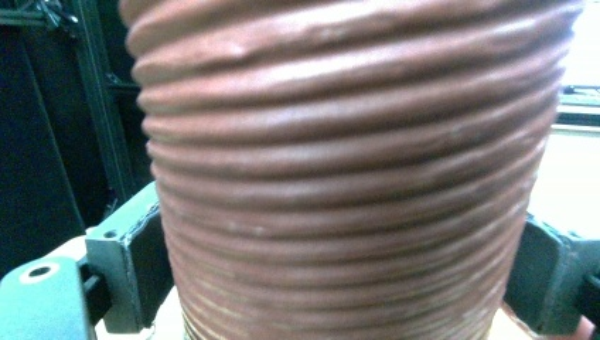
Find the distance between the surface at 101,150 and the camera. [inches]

About 49.3in from the camera.

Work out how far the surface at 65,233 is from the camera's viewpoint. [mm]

The camera is 1176mm from the surface at 65,233.

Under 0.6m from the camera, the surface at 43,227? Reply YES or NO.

NO

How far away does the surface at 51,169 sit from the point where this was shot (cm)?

Estimated at 110.5cm.

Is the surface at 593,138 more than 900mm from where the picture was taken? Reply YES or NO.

YES

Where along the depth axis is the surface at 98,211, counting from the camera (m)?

Around 1.300m.

